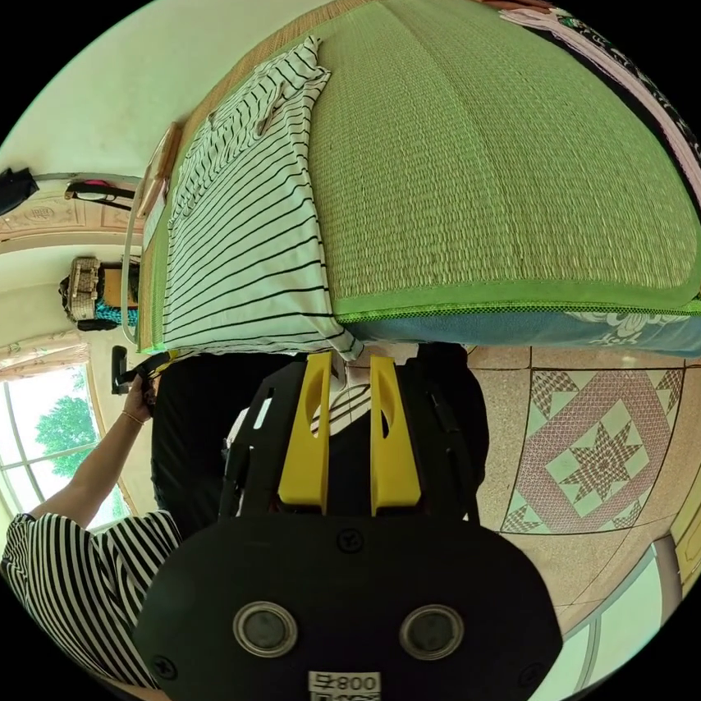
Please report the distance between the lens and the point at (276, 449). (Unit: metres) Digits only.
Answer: 0.069
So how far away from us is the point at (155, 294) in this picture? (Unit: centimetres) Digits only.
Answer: 55.6
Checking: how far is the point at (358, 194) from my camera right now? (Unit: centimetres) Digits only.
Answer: 16.7
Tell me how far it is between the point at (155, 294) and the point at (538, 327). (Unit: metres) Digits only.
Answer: 0.872
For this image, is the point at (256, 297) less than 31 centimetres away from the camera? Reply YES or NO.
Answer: YES
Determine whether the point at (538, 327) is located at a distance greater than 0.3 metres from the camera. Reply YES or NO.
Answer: NO
